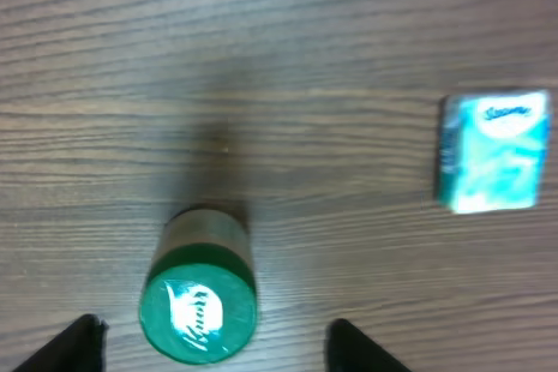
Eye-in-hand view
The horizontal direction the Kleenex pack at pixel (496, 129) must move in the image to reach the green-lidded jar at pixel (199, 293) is left.
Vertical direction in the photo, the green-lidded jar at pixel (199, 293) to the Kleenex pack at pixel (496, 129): up.
